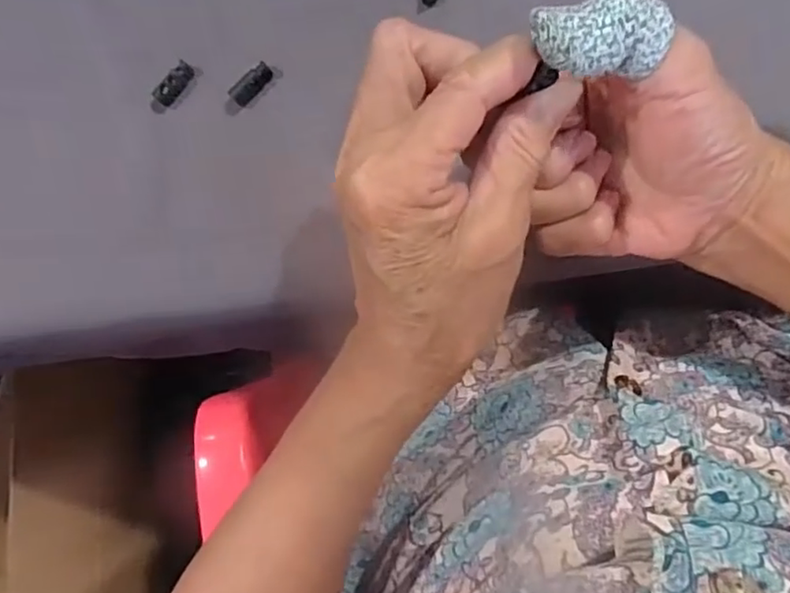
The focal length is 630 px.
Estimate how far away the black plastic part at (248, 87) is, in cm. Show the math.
Edge pixels: (269, 66), (234, 102)
True size ≈ 2.6 cm
Size in pixels = √((269 - 234)² + (102 - 66)²) = 50 px
Distance = focal length × true size / size in pixels = 630 × 2.6 / 50 = 32.8 cm
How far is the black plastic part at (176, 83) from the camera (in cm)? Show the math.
Edge pixels: (189, 64), (157, 103)
True size ≈ 2.6 cm
Size in pixels = √((189 - 157)² + (103 - 64)²) = 50 px
Distance = focal length × true size / size in pixels = 630 × 2.6 / 50 = 32.8 cm
